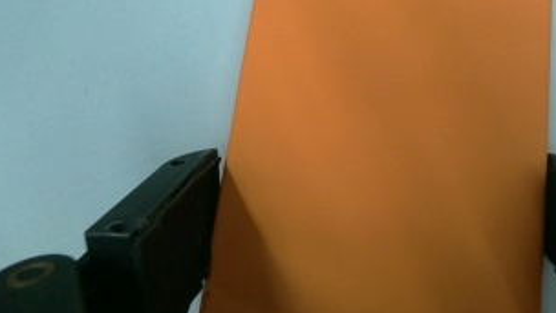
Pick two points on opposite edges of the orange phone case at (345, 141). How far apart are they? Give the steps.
Physical size ≈ 6.4 cm
Opposite edges: (230, 137), (545, 148)
Apparent size = √((545 - 230)² + (148 - 137)²) = 315 px
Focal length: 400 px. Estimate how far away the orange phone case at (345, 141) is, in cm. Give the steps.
Depth = focal length · physical size / apparent size = 400 · 6.4 / 315 = 8.1 cm
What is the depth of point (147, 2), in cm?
11.2
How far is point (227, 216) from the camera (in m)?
0.079
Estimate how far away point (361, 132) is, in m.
0.081
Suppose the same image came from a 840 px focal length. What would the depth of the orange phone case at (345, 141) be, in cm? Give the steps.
Depth = focal length · physical size / apparent size = 840 · 6.4 / 315 = 17.1 cm
